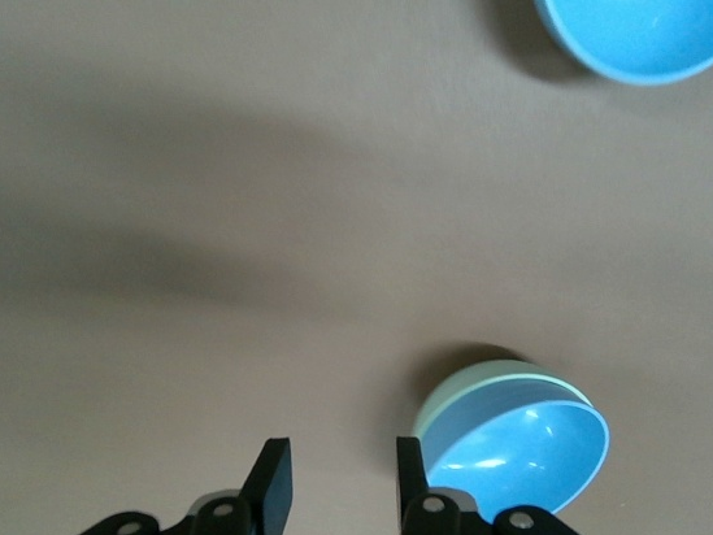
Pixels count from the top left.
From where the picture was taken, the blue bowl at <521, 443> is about 35.8 cm away.
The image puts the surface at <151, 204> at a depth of 31.5 cm.
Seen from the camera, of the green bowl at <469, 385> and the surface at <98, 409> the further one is the surface at <98, 409>.
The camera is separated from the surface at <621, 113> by 31.5 cm.
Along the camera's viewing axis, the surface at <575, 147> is 32.1 cm out.
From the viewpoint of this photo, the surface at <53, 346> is 34.3 cm away.
